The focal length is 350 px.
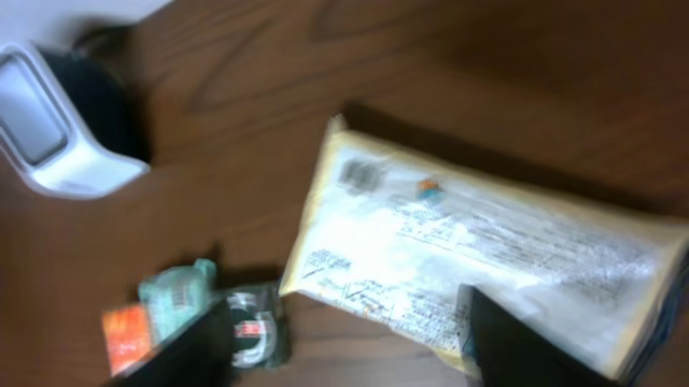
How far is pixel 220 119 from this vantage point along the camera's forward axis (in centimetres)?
31.3

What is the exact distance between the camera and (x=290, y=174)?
0.940 ft

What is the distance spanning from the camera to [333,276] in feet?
0.773

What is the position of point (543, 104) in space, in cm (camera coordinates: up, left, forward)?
(5.5, -12.7, 21.8)

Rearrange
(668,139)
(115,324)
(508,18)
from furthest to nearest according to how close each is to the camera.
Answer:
(115,324) > (508,18) > (668,139)

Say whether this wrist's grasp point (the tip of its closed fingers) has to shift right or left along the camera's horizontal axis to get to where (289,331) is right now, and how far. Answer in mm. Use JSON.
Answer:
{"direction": "left", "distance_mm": 43}

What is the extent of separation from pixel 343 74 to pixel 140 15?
0.772ft

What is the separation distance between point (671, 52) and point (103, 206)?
48.5cm

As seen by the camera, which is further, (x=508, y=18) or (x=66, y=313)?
(x=66, y=313)

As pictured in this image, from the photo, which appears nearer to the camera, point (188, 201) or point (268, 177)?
point (268, 177)

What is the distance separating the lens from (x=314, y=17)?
0.907 ft

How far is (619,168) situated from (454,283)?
118 millimetres

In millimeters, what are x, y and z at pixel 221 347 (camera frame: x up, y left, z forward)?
(-32, 25, 71)

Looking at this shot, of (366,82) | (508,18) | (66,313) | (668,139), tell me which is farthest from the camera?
(66,313)

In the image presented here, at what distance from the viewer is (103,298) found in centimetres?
37.5

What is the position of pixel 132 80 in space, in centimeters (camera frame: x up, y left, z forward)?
(11.5, 21.3, 35.4)

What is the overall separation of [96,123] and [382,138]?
248mm

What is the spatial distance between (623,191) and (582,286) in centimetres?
6.0

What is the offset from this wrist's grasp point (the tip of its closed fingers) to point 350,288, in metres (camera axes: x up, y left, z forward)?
(-0.030, -0.006, 0.139)

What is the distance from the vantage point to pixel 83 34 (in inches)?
13.86

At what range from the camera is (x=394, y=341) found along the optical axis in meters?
0.256

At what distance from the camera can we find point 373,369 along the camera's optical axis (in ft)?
0.861

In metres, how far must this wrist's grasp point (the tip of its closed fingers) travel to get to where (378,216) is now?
0.134

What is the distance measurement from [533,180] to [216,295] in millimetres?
251

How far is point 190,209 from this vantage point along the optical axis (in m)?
0.327

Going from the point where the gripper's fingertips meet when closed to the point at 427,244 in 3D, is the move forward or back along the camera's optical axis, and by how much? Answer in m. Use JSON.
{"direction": "forward", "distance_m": 0.126}

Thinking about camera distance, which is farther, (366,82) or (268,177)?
(268,177)
